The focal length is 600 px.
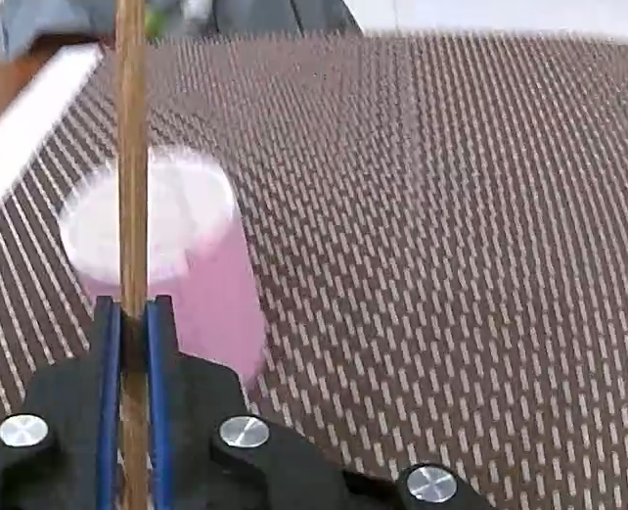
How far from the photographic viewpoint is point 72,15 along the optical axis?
67.9 centimetres

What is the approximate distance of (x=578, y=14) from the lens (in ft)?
6.58

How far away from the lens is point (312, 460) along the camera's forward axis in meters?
0.08

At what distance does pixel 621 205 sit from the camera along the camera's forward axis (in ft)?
1.25

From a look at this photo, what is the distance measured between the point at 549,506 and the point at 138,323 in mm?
230

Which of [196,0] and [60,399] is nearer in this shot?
[60,399]

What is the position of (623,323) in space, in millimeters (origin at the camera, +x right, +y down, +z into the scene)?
(182, 44, 319)

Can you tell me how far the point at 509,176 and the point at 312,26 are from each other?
32.8cm

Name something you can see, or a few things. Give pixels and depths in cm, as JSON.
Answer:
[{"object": "pink cylindrical cup", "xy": [179, 265], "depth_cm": 23.2}]

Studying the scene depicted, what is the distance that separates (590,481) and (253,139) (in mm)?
344

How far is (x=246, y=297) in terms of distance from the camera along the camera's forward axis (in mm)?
269

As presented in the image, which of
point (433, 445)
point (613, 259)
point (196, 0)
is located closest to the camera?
point (433, 445)

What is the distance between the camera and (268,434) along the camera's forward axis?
0.282ft

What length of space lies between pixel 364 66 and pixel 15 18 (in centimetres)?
48.5

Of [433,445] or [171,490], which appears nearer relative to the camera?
[171,490]

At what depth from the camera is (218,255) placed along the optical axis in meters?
0.24

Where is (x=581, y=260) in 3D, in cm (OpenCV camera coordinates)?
(16.9, 0.9, 35.3)

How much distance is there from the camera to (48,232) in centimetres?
41.5
